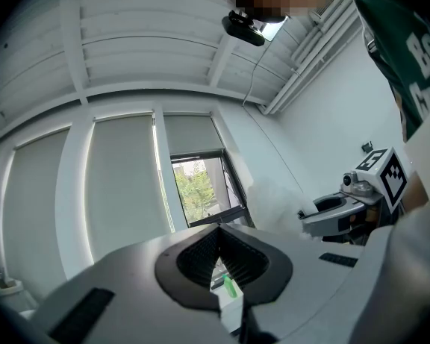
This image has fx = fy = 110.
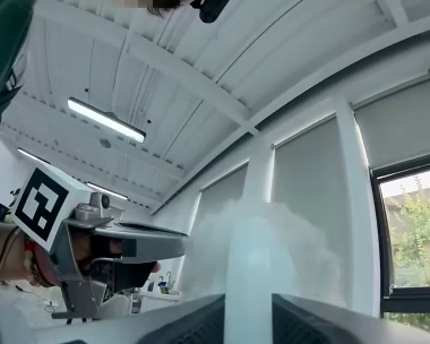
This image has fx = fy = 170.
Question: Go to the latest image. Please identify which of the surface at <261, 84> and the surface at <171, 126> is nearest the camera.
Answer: The surface at <261, 84>

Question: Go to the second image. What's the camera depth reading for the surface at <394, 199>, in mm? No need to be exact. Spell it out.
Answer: Six hundred ninety millimetres

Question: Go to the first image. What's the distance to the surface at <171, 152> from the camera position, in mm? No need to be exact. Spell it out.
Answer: One thousand one hundred sixty-four millimetres

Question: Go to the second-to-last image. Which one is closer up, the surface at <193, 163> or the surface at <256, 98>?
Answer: The surface at <193, 163>

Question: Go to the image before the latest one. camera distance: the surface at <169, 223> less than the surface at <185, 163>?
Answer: Yes

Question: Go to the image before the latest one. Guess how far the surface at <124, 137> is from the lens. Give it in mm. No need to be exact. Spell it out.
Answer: One thousand eleven millimetres

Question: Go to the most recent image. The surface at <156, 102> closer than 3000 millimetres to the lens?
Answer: Yes

